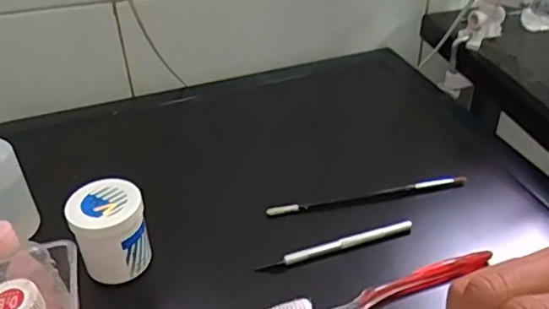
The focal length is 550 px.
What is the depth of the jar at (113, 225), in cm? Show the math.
Opposite edges: (94, 181), (130, 281)
True size across the line of sight ≈ 8.4 cm
Size in the image = √((130 - 94)² + (281 - 181)²) = 106 px
Distance = focal length · true size / size in the image = 550 · 8.4 / 106 = 43.6 cm
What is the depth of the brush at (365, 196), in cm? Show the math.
Opposite edges: (265, 213), (467, 179)
True size across the line of sight ≈ 19.0 cm
Size in the image = √((467 - 265)² + (213 - 179)²) = 205 px
Distance = focal length · true size / size in the image = 550 · 19.0 / 205 = 51.0 cm
